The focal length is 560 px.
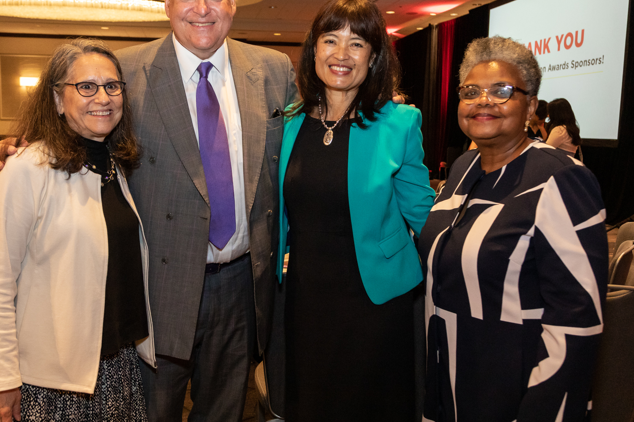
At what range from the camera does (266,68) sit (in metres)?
1.99

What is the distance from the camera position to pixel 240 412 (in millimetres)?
1919

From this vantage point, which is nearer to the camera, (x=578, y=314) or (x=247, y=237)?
(x=578, y=314)

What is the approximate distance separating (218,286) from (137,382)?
0.39 meters

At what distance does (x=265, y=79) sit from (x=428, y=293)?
3.04 feet

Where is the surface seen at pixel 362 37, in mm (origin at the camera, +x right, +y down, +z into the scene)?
(139, -533, 1716)

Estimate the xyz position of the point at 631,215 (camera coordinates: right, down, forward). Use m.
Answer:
(4.58, 0.06, 8.46)

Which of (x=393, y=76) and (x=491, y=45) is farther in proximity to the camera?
(x=393, y=76)

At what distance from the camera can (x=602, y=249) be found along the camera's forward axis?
129cm

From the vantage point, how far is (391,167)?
169 cm

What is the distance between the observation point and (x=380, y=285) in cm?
169

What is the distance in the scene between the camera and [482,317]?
1.43 m

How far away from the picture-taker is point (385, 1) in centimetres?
1199

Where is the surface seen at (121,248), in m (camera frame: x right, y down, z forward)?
(-0.57, 0.11, 1.61)

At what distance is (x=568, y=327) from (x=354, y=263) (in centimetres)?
62

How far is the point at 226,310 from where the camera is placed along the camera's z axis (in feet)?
6.04

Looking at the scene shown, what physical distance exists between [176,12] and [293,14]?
12881 millimetres

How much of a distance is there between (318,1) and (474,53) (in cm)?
1168

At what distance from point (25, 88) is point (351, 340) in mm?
17498

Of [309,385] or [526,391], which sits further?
[309,385]

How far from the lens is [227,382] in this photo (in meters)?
1.91
